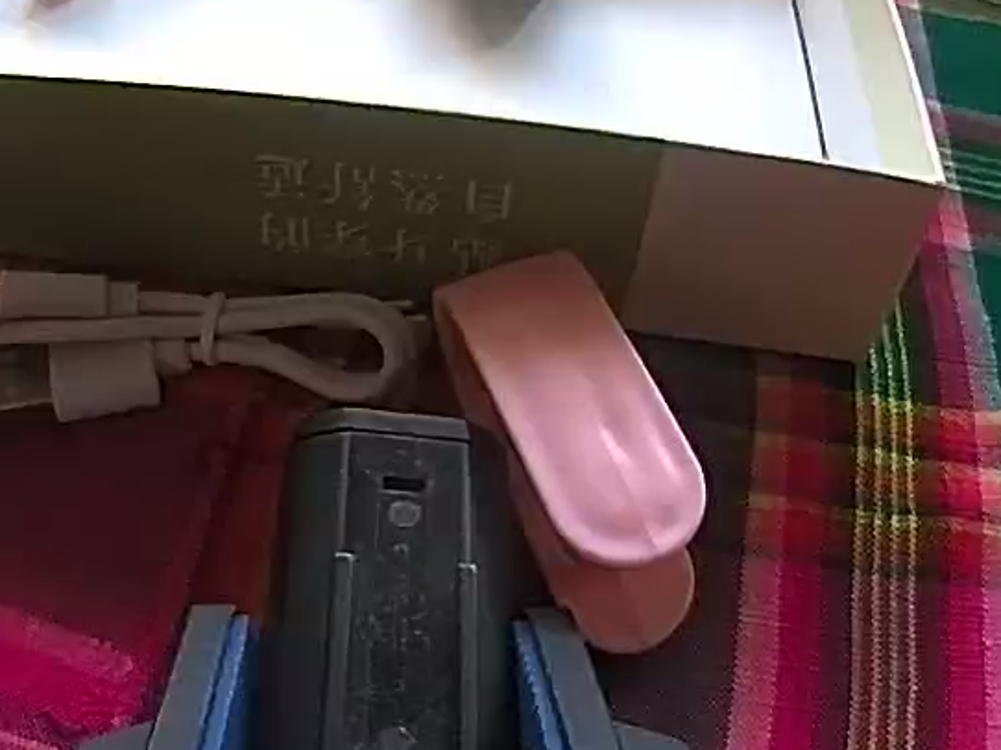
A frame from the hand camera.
Prompt: Suppose a robot drags the box seen at column 84, row 172 a little to the right. Relative to the image, is that toward the centre or away from the centre?
Response: toward the centre

Prompt: In photo terms, if a rope tied to the box seen at column 84, row 172 is pulled leftwards, does the box seen at column 84, row 172 move toward the centre or away from the centre?
Response: away from the centre

